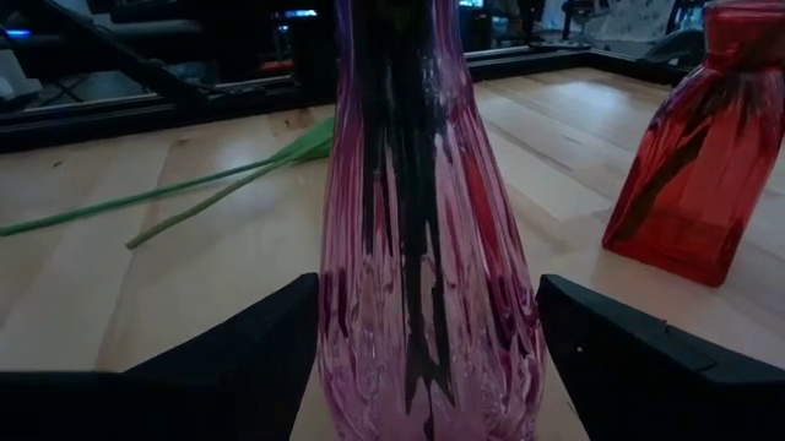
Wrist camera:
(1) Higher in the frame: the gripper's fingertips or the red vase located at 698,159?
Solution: The red vase located at 698,159
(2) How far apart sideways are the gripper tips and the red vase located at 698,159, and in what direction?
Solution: Right 115 millimetres
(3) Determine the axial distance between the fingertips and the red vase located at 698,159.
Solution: 67 millimetres
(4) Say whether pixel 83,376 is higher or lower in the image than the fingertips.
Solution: Lower
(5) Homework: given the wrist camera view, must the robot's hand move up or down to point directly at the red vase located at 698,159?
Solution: Up
